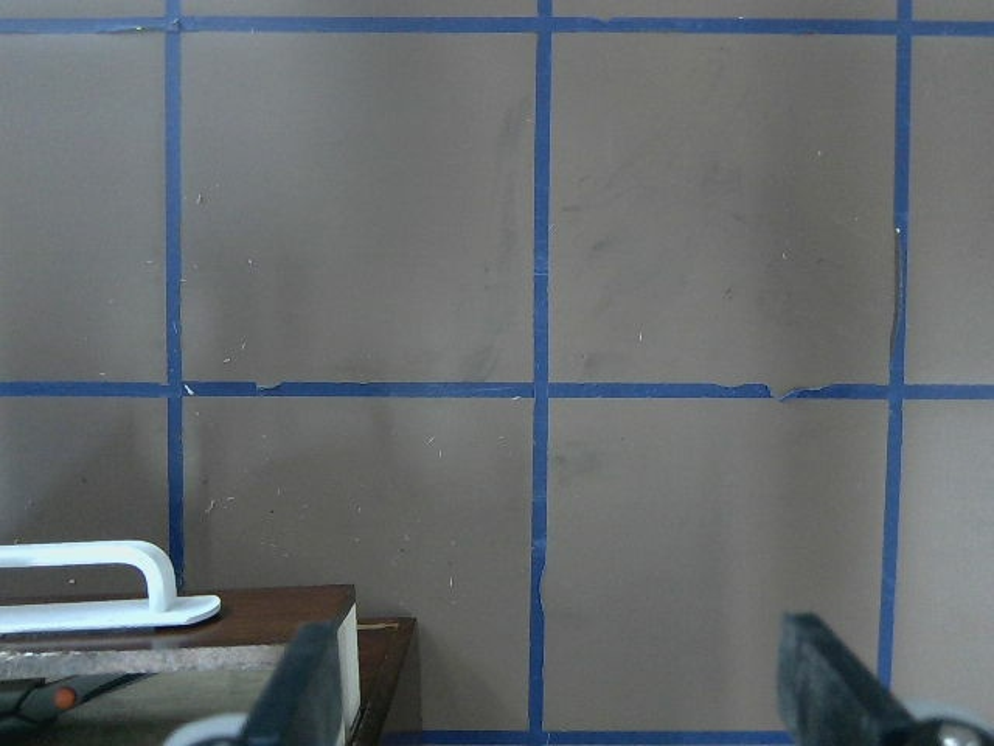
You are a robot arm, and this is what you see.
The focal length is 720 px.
How far past the fingertips, in the pointing direction, is the handle at column 143, row 555 in cm? Answer: ~19.4 centimeters.
What side-to-side motion aligns the claw with the handle at column 143, row 555 in cm? Answer: Left by 19.2 centimeters.
